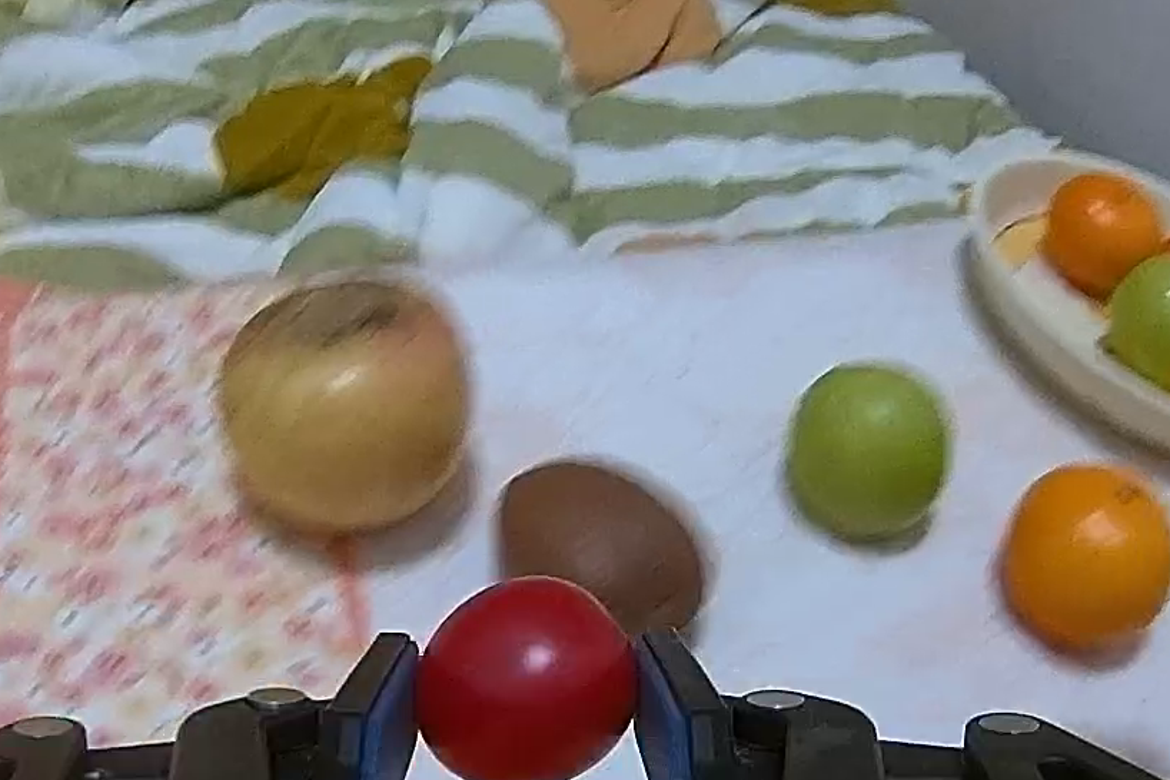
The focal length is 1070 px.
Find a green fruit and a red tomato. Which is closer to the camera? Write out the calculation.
Green fruit: at (868, 455), depth ≈ 30.5 cm
Red tomato: at (527, 674), depth ≈ 13.9 cm
Depths: 13.9 < 30.5
Closer: red tomato
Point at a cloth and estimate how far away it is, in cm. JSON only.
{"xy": [10, 93], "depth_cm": 78.9}
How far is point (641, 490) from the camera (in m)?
0.279
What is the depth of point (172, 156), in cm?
73.7
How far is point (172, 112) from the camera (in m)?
0.777
